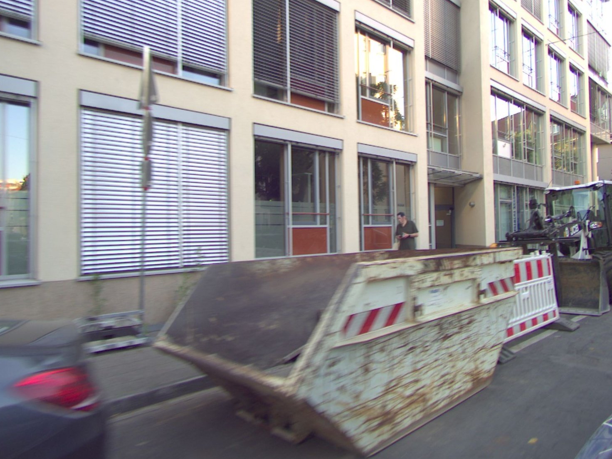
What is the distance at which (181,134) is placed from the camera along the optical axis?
6.98 meters

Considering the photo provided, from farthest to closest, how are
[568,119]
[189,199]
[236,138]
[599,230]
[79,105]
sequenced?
[568,119] > [599,230] > [236,138] > [189,199] > [79,105]

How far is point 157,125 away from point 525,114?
1629 centimetres

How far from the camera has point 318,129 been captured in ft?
29.9

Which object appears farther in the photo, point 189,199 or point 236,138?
point 236,138

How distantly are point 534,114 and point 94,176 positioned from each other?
1824 centimetres

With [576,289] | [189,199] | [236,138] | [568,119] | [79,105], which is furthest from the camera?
[568,119]

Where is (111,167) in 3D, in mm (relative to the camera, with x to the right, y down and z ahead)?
(-3003, -918, 6204)

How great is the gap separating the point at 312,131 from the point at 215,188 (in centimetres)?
273

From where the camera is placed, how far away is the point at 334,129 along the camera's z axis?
30.9 feet

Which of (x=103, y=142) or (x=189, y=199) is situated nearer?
(x=103, y=142)

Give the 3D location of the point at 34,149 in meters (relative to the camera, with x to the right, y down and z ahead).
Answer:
(-3.75, -1.06, 5.49)

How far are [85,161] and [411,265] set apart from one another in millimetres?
4896

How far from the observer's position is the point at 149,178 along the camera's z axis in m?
6.58

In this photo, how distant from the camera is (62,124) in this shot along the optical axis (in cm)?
565

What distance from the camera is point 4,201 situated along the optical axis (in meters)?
5.35

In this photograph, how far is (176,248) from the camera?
6.90 m

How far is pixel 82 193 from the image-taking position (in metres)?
5.89

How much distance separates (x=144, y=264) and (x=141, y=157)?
1652 millimetres

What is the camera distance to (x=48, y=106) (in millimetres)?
5529

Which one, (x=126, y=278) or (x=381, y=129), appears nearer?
(x=126, y=278)

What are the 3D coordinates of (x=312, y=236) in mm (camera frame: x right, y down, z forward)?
(137, 149, 9253)

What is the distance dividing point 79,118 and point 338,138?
18.1 feet
